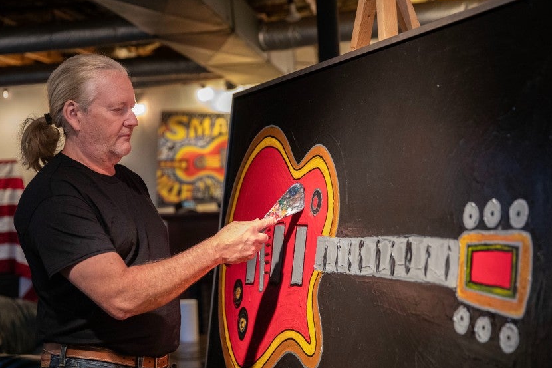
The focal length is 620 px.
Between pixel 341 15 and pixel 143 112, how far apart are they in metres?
3.43

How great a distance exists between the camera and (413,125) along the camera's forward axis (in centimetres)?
115

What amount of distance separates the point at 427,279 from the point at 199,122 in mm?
6731

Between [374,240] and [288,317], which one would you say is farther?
[288,317]

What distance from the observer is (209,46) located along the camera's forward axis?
4889mm

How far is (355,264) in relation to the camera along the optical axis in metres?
1.28

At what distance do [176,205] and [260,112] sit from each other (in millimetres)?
5498

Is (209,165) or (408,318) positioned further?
(209,165)

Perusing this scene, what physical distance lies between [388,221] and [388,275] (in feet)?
0.34

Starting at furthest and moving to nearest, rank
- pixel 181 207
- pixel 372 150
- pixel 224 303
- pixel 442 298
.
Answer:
pixel 181 207
pixel 224 303
pixel 372 150
pixel 442 298

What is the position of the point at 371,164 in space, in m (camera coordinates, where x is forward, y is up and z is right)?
(1.26, 0.04, 0.19)

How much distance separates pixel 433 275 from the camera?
3.55ft

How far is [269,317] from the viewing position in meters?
1.53

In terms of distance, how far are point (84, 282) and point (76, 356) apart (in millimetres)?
239

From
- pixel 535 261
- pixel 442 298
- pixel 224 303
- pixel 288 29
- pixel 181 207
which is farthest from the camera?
pixel 181 207

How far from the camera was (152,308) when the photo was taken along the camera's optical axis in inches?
54.1

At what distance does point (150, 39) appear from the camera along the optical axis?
16.4 ft

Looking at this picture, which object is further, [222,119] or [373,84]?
[222,119]

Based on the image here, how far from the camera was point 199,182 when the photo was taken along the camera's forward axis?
7527mm

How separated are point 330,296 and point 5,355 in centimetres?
218

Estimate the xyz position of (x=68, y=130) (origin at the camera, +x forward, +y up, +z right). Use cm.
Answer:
(153, 13, -51)

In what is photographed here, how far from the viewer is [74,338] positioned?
4.67 ft

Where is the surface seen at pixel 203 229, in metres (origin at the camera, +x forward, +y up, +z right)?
(6.33, -0.47, -0.74)
